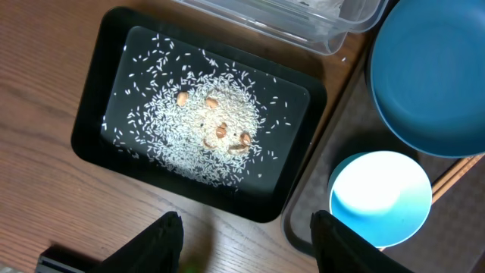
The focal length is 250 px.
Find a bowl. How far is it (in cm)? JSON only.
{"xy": [380, 185], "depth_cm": 32.5}
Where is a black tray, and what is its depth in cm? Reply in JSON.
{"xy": [255, 199], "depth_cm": 33.7}
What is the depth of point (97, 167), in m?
0.339
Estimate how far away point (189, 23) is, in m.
0.308
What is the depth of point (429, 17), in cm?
29.8
